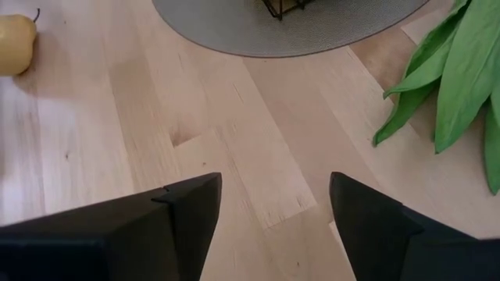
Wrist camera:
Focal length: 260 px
Sliding the green leaf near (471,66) away from the yellow fruit near (18,27)? Push it right or left, as the camera sees it?
right
If the robot pushed the yellow fruit near (18,27) sideways toward the green leaf, would it push to the left or right, as seen by the camera?
right
If the gripper always grabs whichever remaining object is closest to the camera, would it grab the yellow fruit near (18,27) later than the green leaf?
yes
If depth keying removed only the more distant of the green leaf and the yellow fruit near (18,27), would the yellow fruit near (18,27) stay in the picture?
no
